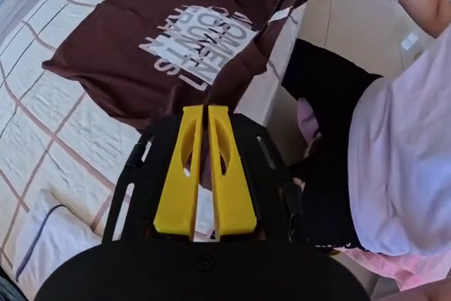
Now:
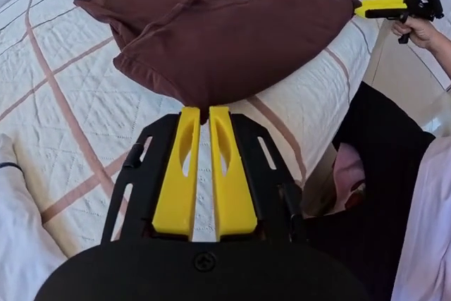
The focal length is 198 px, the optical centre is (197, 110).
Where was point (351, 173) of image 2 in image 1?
[311, 124]
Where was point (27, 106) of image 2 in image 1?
[48, 163]
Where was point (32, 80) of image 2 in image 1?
[42, 143]
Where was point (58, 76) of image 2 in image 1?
[60, 135]
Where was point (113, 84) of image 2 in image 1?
[99, 130]
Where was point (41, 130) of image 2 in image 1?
[67, 176]
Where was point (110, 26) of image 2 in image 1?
[80, 83]
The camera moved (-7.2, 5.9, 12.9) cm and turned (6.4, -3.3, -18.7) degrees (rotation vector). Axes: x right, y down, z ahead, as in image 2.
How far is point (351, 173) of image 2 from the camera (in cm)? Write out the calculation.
Match in image 1: (311, 124)
Lens distortion: too large to triangulate
Depth by eye ≈ 46.5 cm
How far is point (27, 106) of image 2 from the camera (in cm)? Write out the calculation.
Match in image 1: (48, 163)
Lens distortion: too large to triangulate
Depth by eye ≈ 26.0 cm
